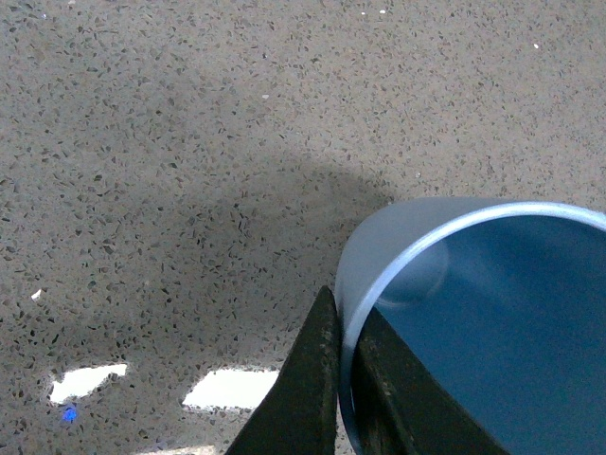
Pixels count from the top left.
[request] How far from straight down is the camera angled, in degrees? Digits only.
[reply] 21
